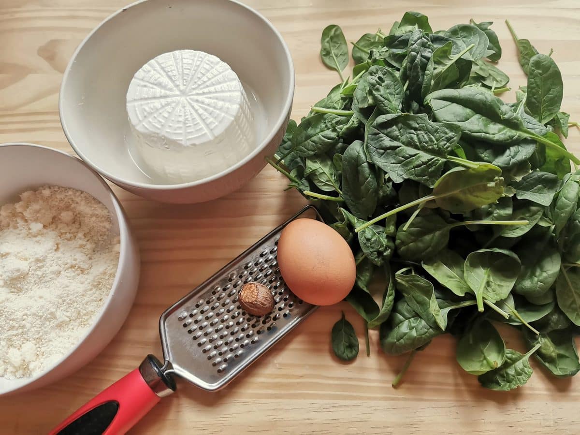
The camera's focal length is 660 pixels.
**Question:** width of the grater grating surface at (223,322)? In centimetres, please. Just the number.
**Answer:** 6.0

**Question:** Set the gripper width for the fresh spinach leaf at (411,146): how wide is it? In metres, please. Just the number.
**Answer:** 0.049

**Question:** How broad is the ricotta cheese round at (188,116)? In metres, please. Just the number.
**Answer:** 0.083

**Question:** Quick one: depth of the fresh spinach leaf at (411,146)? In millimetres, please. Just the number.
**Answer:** 385

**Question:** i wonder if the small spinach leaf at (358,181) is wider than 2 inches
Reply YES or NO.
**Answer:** NO

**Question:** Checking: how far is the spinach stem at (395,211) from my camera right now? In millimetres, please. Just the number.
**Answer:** 397

